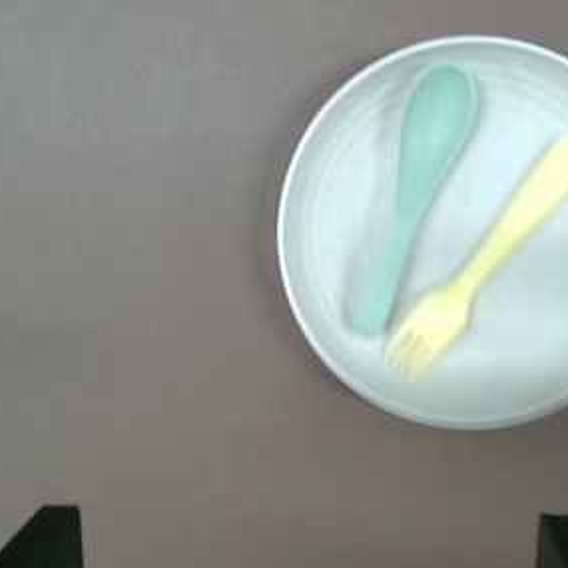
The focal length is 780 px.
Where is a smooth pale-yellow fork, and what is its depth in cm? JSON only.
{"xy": [435, 323], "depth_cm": 41.2}
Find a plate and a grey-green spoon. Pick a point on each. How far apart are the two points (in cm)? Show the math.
Plate: pixel (563, 313), depth ≈ 41.8 cm
Grey-green spoon: pixel (439, 114), depth ≈ 39.2 cm
Difference in the image plane ≈ 12.4 cm
Depth difference = 41.8 - 39.2 = 2.6 cm
Distance = √(difference in the image plane² + depth difference²) = √(12.4² + 2.6²) = 12.7 cm
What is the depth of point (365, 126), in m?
0.406
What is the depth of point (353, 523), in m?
0.438
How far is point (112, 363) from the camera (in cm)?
42.6
